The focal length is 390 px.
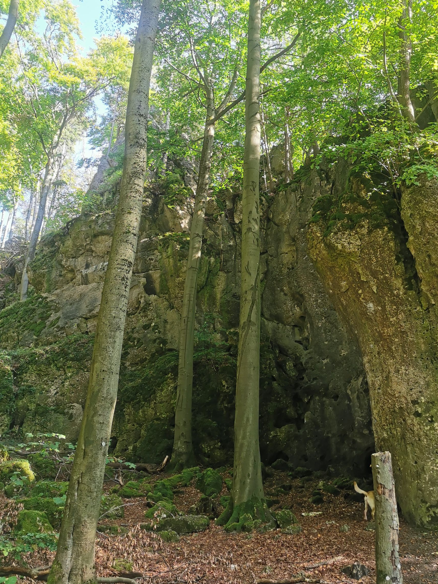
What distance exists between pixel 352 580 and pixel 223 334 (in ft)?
30.8

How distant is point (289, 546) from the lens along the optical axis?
598 cm

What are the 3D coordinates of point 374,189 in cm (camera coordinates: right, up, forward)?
(304, 201, 741)

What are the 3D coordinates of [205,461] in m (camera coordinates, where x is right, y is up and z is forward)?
(-0.38, -4.76, 11.13)

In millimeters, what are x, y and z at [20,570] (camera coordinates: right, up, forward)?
(-2183, -3069, 4476)

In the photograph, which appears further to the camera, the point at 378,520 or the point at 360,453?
the point at 360,453

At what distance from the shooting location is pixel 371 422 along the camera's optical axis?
874 cm

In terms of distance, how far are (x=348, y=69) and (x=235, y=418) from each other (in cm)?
847

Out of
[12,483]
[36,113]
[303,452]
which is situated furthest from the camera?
[36,113]

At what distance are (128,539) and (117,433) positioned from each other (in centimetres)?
641

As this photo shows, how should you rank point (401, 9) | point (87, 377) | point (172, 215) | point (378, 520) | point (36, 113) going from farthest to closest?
point (36, 113) → point (172, 215) → point (87, 377) → point (401, 9) → point (378, 520)

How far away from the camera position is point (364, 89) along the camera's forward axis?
34.0 ft

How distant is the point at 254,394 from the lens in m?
7.31

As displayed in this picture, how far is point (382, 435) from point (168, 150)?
38.0 ft

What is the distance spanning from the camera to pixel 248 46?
29.4ft

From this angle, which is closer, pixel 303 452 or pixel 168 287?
pixel 303 452

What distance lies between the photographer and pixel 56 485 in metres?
6.95

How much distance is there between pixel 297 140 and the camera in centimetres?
1469

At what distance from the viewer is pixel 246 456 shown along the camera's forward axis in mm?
7048

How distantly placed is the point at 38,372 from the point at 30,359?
0.70m

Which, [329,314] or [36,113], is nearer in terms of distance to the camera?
[329,314]

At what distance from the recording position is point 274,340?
511 inches

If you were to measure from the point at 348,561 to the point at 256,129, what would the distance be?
8.09 metres
